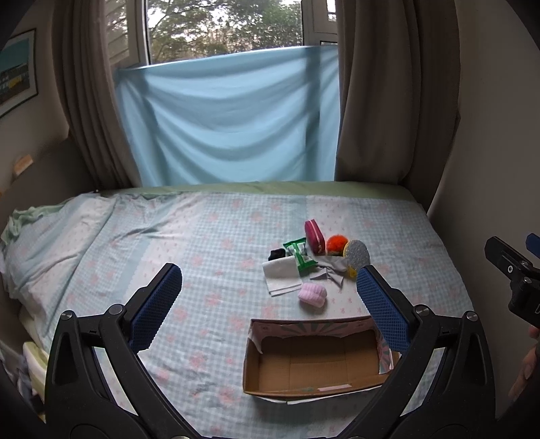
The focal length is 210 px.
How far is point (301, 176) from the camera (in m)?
1.200
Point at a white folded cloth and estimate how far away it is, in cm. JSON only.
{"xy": [282, 274], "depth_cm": 58.3}
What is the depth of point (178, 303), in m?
0.522
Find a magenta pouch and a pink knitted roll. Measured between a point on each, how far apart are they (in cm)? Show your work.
Magenta pouch: pixel (315, 236), depth ≈ 62.3 cm
Pink knitted roll: pixel (312, 293), depth ≈ 49.5 cm
Offset in the image plane ≈ 13.6 cm
Depth offset = 62.3 - 49.5 = 12.8 cm
Distance = √(offset in the image plane² + depth offset²) = √(13.6² + 12.8²) = 18.7 cm
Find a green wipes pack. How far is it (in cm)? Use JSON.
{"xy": [300, 253], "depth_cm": 60.7}
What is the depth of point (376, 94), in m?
0.671
